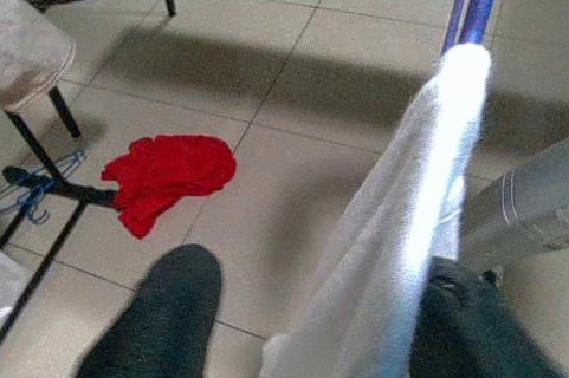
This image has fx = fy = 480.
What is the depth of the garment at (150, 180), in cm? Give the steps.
Physical size ~ 31.0 cm
Edge pixels: (114, 204), (218, 138)
Size in pixels = sqrt((218 - 114)**2 + (204 - 138)**2) = 123 px
Distance from the camera = focal length * physical size / size in pixels = 480 * 31.0 / 123 = 121.0 cm
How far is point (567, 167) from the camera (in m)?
0.46
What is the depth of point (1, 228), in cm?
119.0
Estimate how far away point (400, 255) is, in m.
0.07
